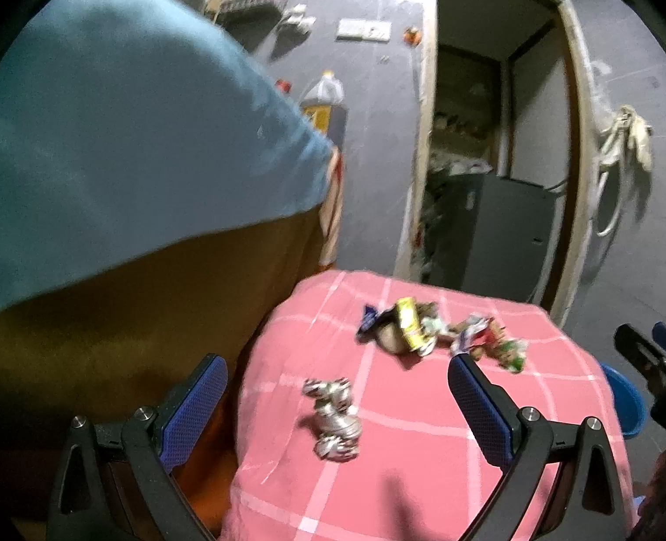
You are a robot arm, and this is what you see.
Operator: does the surface at x=458, y=462 sit closer to the lens than the surface at x=168, y=443 does
Robot: nope
Operator: Camera distance of the desk @ x=420, y=487?
Robot: 128 mm
Operator: Distance from the desk @ x=420, y=487 to the shiny crumpled wrapper @ x=333, y=417?
Robot: 81 mm
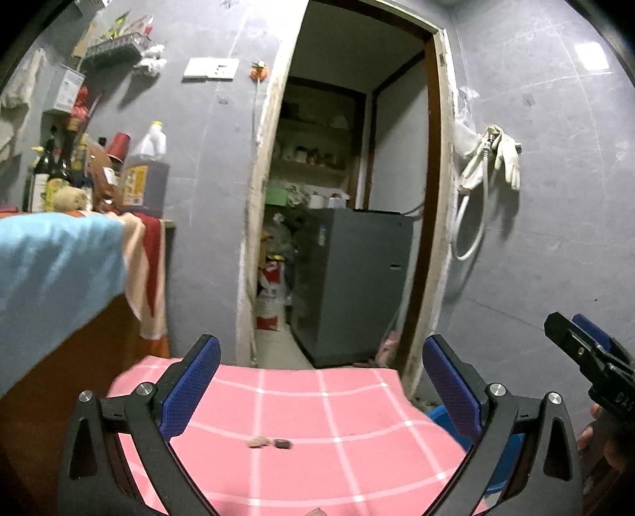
Operator: does the surface at x=362, y=84 sit closer to the lens than the surface at x=508, y=199 does
Robot: nope
Operator: Camera distance of the surface at x=492, y=156?
Robot: 652 mm
Operator: Distance from the surface at x=280, y=127 to the pink checked cloth @ x=317, y=416?
Robot: 2060 mm
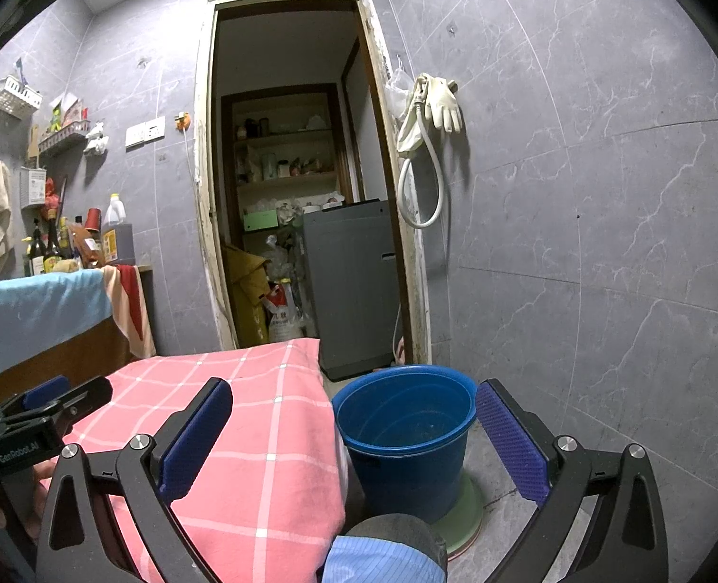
Operator: does the surface at x=588, y=332 sit closer to the lens than the blue bucket @ x=406, y=435 does
Robot: yep
Operator: Camera distance of the surface at x=136, y=403?
Robot: 358 mm
Operator: Distance from the surface at x=291, y=136 to the blue bucket @ x=406, y=435?
Robot: 2240 mm
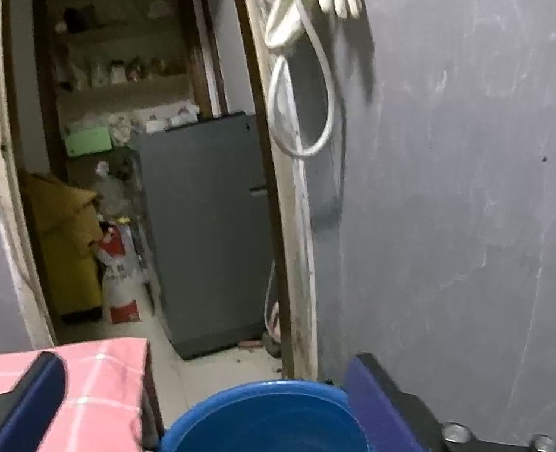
Operator: does the pink cloth @ x=87, y=451 sit closer to the lens than the grey fridge @ x=206, y=225 does
Robot: yep
Operator: Camera distance of the surface at x=182, y=348?
Robot: 1287 mm
Operator: Distance from the surface at x=220, y=44 to the pink cloth @ x=87, y=451?
Robot: 1903 mm
